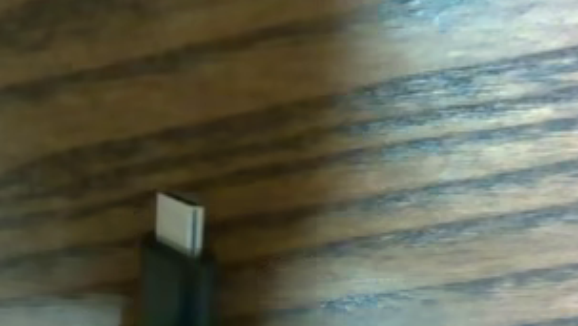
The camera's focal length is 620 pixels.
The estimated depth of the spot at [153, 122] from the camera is 0.085 metres.
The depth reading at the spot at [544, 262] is 0.095 metres.
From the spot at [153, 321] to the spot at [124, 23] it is 0.043 metres.
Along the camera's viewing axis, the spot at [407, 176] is 0.090 metres out.
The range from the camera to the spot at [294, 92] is 0.085 metres.
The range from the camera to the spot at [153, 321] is 0.090 metres.
